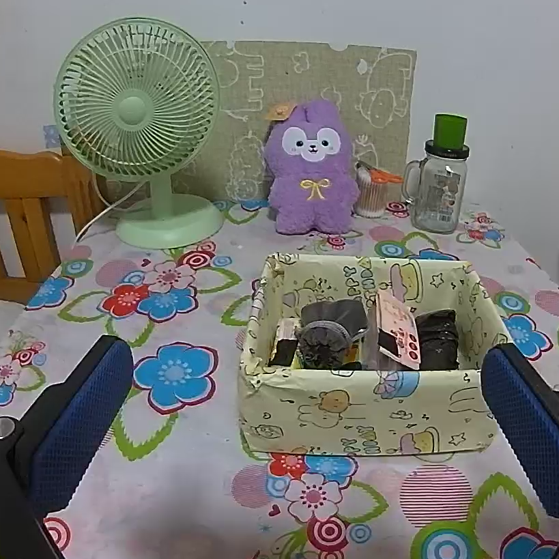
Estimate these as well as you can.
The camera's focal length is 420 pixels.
**Question:** Should the camera swing right or left to carry the green desk fan away from the centre of the view?
**Answer:** right

**Question:** If I drag the purple plush toy straight toward the green desk fan, which way does it move in the image, left or right?
**Answer:** left

